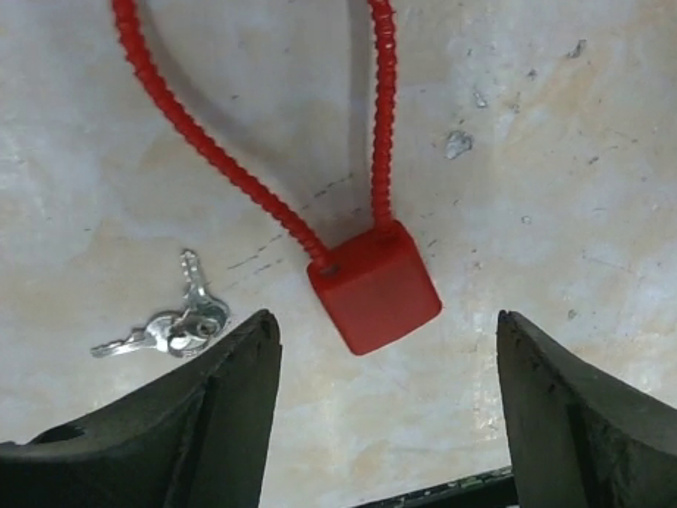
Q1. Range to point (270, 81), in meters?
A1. about 0.153 meters

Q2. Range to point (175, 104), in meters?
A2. about 0.145 meters

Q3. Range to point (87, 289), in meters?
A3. about 0.178 meters

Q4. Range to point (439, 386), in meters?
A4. about 0.224 meters

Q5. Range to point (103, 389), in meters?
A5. about 0.200 meters

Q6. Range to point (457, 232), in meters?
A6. about 0.187 meters

